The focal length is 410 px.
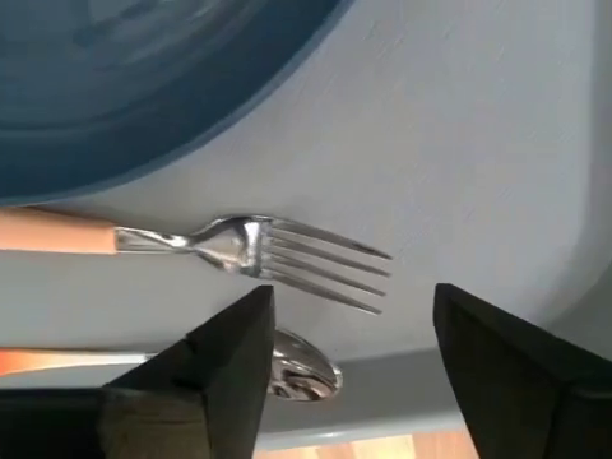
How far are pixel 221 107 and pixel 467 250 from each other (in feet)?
0.312

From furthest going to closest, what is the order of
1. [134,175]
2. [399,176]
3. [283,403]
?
[283,403], [399,176], [134,175]

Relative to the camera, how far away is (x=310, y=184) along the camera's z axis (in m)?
0.139

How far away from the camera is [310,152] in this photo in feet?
0.442

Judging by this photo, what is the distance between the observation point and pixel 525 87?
0.123 m

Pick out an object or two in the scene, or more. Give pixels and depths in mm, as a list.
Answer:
- orange-handled fork [161,239]: 149 mm
- tray [478,153]: 131 mm

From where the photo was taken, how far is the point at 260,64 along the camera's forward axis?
0.332 ft

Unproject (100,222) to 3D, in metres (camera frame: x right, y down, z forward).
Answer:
(-0.071, -0.002, 0.144)

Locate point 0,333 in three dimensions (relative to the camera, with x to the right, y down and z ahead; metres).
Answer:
(-0.122, 0.042, 0.168)

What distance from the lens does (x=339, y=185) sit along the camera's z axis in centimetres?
13.8

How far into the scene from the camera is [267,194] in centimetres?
14.1

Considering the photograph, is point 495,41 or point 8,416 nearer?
point 8,416

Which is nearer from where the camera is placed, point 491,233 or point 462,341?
point 462,341

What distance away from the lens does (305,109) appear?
130 mm

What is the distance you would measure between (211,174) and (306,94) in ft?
0.135

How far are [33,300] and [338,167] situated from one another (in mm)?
127

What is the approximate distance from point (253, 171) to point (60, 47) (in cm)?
6.5

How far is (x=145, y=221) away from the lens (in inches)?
5.78
